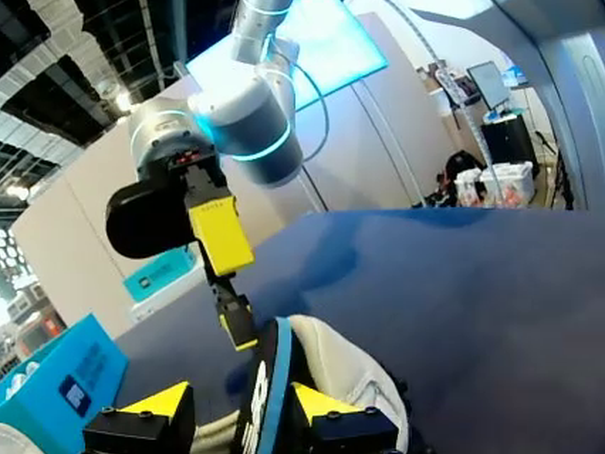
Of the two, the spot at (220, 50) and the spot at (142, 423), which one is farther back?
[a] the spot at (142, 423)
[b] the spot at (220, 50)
[b]
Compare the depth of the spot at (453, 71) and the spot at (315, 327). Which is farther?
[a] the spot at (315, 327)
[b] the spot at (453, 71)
[b]
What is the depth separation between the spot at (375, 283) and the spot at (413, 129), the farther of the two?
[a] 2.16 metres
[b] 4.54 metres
[a]
